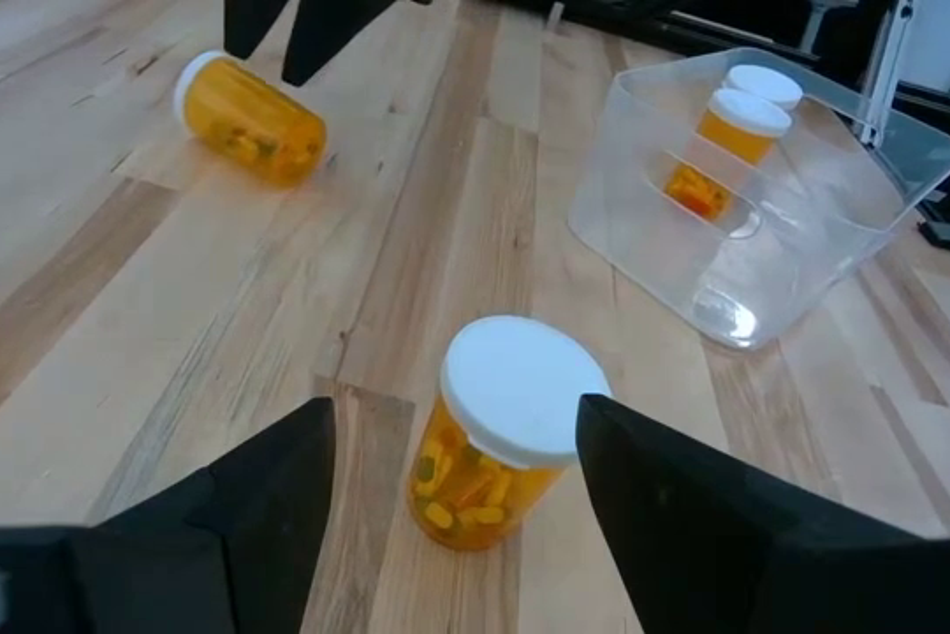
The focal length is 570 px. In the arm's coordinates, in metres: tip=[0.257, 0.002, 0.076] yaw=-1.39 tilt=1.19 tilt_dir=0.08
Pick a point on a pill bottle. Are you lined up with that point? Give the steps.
Pill bottle: at (521, 370)
Where the gripper would land, going straight down: (375, 607)
Offset right in the image: about 0.025 m
Offset up in the image: about 0.038 m
Image right, in the arm's axes = (cos(yaw), sin(yaw)) = (cos(-1.39), sin(-1.39)) = (0.180, -0.984)
Image up, in the arm's axes = (-sin(yaw), cos(yaw)) = (0.984, 0.180)
Move = offset right * image right + offset up * image up = 0.025 * (0.180, -0.984) + 0.038 * (0.984, 0.180) = (0.042, -0.018) m
Target = tip + move = (0.257, 0.002) + (0.042, -0.018) = (0.299, -0.016) m
Length of the move = sqrt(0.042^2 + (-0.018)^2) = 0.046 m
Lined up (within 0.02 m)? 0.046 >= 0.02, so no
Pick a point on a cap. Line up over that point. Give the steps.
Cap: at (755, 80)
Where the gripper would land, going straight down: (375, 607)
Offset right in the image: about 0.207 m
Offset up in the image: about 0.292 m
Image right, in the arm's axes = (cos(yaw), sin(yaw)) = (cos(-1.39), sin(-1.39)) = (0.180, -0.984)
Image up, in the arm's axes = (-sin(yaw), cos(yaw)) = (0.984, 0.180)
Move = offset right * image right + offset up * image up = 0.207 * (0.180, -0.984) + 0.292 * (0.984, 0.180) = (0.325, -0.151) m
Target = tip + move = (0.257, 0.002) + (0.325, -0.151) = (0.582, -0.149) m
Length of the move = sqrt(0.325^2 + (-0.151)^2) = 0.358 m
Lined up to begin with (within 0.02 m)? 0.358 >= 0.02, so no
